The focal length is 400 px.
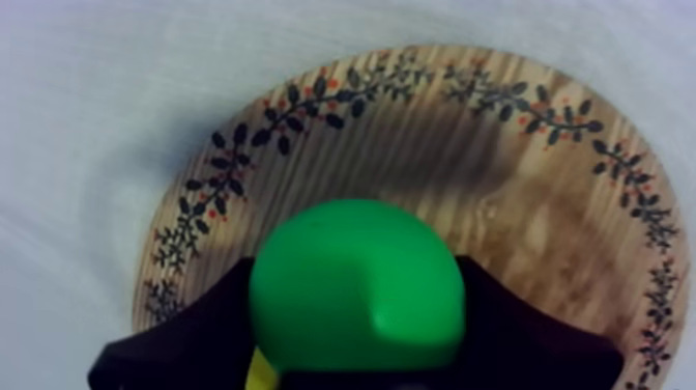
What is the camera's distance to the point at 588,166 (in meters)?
0.17

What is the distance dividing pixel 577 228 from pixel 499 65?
9.1 centimetres

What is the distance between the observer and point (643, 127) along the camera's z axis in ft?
0.56

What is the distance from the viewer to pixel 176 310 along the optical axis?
7.52 inches

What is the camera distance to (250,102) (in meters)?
0.18

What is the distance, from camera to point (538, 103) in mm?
170

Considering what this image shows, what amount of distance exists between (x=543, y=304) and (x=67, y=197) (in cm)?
27.7

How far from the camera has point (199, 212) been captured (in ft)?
0.60

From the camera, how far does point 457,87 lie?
0.568ft

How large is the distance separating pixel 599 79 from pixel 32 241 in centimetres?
35.1

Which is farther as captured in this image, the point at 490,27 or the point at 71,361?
the point at 71,361

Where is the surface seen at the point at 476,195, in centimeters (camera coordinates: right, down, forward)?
(6.1, -0.1, 18.2)

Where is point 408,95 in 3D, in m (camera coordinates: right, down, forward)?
(0.027, -0.046, 0.175)

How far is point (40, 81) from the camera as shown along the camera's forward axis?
0.19 m

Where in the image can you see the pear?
(357, 284)

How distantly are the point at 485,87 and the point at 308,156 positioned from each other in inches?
3.44

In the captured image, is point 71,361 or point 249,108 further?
point 71,361
